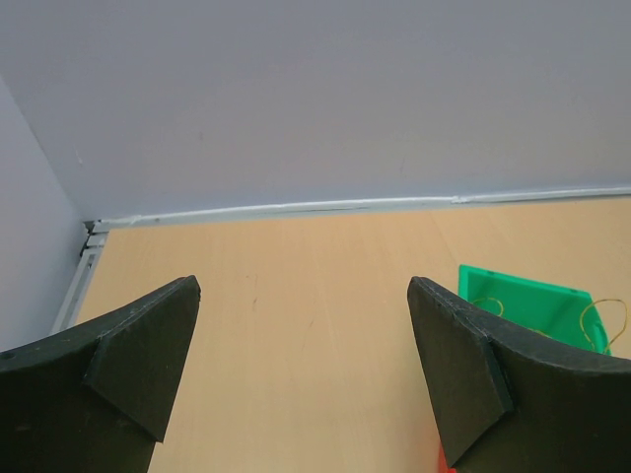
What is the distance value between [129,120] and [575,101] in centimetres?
63.5

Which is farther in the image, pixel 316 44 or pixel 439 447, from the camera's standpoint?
pixel 316 44

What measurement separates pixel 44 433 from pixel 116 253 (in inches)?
21.28

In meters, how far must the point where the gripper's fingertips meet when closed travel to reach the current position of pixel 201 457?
0.30

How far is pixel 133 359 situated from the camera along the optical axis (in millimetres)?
98

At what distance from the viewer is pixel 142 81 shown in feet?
1.55

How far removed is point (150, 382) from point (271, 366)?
1.114 feet

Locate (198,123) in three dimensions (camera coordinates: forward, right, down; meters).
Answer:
(0.522, -0.162, -0.161)

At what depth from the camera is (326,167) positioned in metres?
0.60

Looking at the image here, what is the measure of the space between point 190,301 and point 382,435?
315 millimetres

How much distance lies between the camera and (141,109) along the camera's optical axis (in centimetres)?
49.8

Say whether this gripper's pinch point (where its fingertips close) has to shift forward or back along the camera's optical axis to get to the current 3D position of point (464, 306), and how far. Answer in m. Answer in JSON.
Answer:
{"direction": "back", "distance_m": 0.042}

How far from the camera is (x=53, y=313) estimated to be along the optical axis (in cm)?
50.8

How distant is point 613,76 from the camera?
0.54 metres

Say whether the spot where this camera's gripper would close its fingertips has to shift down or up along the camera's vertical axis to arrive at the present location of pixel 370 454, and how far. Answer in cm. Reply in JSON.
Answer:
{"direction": "down", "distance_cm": 18.9}

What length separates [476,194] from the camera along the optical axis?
0.67 metres

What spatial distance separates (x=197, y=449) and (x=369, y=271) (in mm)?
298

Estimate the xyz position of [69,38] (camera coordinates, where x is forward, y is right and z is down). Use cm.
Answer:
(42.9, -28.0, -22.9)

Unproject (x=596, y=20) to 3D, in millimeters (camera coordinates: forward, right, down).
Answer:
(485, 353, -281)

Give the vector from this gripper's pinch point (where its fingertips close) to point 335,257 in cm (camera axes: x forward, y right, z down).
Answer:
(40.5, 3.1, 0.6)

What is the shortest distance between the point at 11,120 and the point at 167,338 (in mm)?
498

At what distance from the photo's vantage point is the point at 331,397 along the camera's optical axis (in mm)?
409

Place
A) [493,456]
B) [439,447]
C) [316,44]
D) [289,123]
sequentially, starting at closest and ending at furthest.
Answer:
[493,456], [439,447], [316,44], [289,123]

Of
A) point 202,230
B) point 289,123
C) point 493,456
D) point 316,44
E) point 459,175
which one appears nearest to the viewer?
point 493,456

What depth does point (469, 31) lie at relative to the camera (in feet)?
1.56

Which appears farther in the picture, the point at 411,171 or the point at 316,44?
the point at 411,171

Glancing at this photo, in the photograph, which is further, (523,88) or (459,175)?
(459,175)
